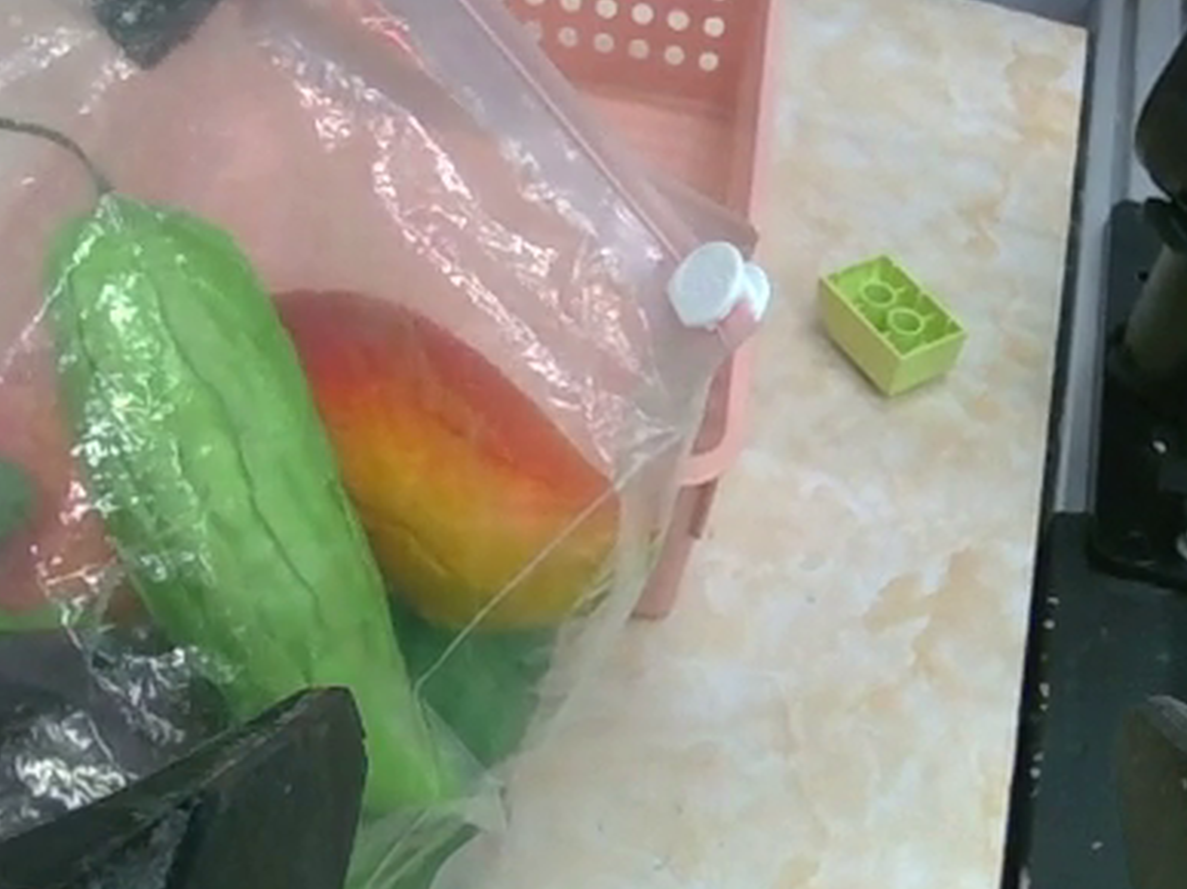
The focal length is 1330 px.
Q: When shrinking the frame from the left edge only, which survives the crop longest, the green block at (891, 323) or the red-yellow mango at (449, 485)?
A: the green block
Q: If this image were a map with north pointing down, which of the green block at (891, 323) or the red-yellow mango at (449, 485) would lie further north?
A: the red-yellow mango
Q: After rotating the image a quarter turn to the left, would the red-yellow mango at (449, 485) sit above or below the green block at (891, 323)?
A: below
